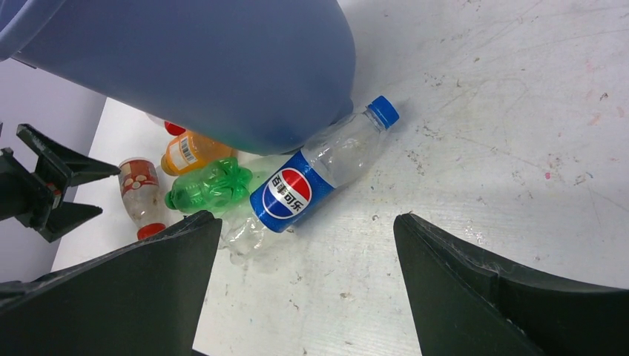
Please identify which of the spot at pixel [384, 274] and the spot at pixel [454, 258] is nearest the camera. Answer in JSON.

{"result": "spot at pixel [454, 258]"}

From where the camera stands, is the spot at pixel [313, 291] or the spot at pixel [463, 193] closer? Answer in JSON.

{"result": "spot at pixel [463, 193]"}

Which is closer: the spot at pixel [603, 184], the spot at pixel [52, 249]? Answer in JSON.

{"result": "spot at pixel [603, 184]"}

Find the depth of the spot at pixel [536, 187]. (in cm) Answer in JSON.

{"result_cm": 25.8}

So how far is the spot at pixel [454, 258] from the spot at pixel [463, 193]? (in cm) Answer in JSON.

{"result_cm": 21.8}

